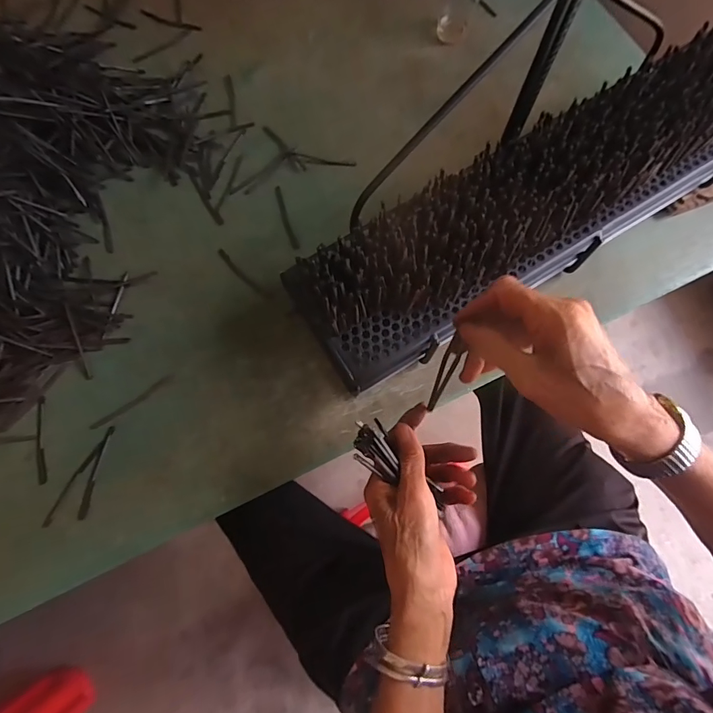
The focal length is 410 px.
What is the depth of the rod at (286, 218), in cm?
53.9
